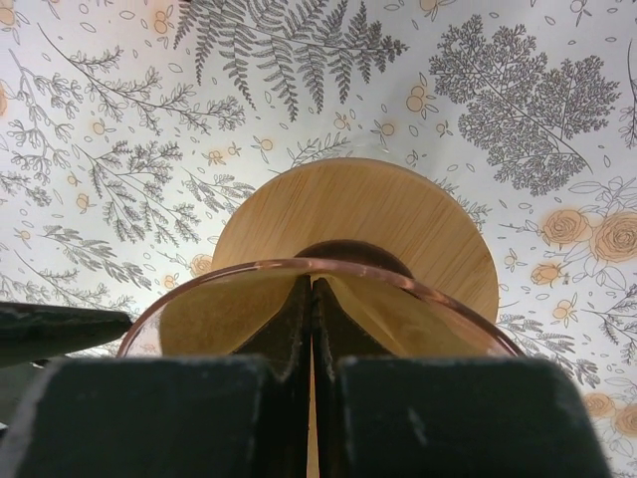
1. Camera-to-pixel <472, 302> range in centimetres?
15.5
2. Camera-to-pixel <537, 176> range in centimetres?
27.1
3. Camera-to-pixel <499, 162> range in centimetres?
27.1
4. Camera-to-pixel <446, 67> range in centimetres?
25.1
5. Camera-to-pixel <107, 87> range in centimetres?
28.8
